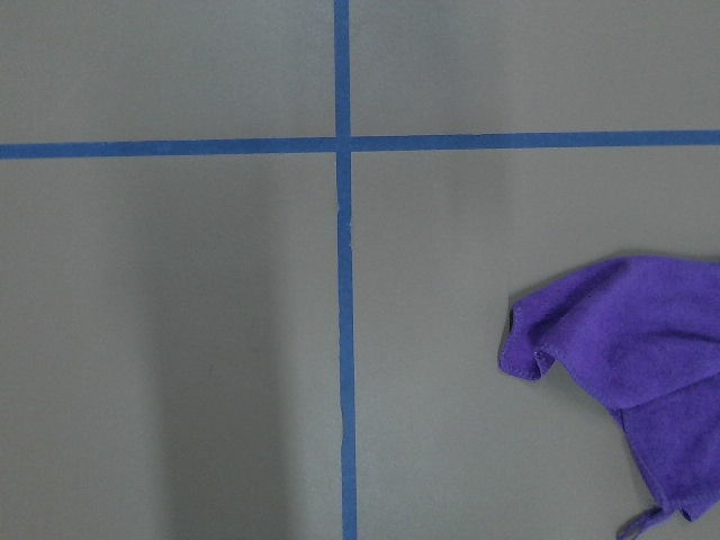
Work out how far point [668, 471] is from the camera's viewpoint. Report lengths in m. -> 0.352 m.
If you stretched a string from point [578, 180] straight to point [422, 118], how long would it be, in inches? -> 4.4 in.
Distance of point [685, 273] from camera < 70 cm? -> Yes.
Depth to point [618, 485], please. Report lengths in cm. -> 35.7 cm.
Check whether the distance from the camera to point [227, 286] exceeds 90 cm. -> No.
